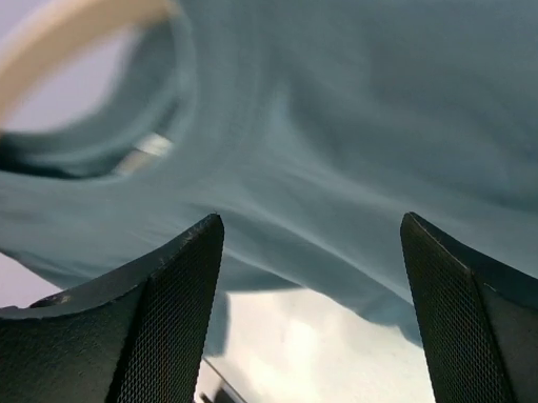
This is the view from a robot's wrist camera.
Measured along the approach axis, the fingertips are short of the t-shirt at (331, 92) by 3 in.
